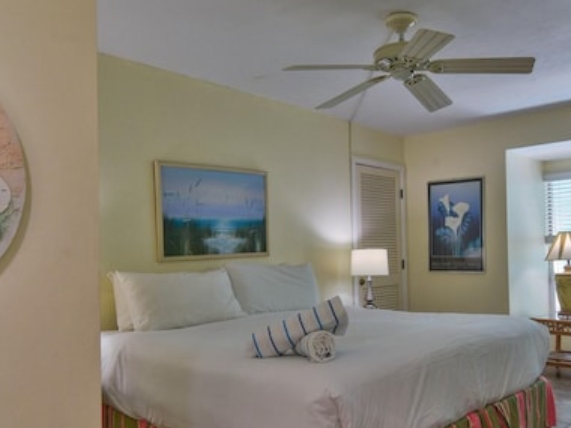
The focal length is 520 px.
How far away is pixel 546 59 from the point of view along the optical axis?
11.4 ft

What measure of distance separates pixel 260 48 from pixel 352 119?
196 centimetres

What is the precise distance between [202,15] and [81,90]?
1.65 m

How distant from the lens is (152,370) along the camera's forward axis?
2627 mm

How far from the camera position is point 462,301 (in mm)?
5342

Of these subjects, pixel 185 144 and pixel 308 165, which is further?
pixel 308 165

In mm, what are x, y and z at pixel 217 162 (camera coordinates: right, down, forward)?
(-515, -386, 4131)

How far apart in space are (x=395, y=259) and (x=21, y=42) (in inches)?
187

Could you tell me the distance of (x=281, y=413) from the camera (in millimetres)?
1989

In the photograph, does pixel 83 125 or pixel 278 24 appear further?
pixel 278 24

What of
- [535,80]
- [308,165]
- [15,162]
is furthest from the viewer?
[308,165]

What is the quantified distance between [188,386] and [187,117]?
218 centimetres

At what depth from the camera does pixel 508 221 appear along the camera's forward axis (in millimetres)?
5006

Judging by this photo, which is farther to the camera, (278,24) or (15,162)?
(278,24)

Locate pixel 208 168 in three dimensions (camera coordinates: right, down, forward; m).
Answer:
(-0.57, -0.33, 4.04)

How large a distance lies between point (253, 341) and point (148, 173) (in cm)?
177

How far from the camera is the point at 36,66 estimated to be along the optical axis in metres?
1.41

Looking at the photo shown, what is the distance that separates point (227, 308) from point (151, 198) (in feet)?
3.06

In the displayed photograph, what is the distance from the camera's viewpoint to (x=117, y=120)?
3.58 meters

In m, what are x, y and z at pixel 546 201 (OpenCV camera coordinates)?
(2.93, -0.14, 5.63)

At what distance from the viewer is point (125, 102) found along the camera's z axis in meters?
3.62

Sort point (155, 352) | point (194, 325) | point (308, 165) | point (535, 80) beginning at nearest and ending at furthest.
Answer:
point (155, 352)
point (194, 325)
point (535, 80)
point (308, 165)

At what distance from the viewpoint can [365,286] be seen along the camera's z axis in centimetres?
513
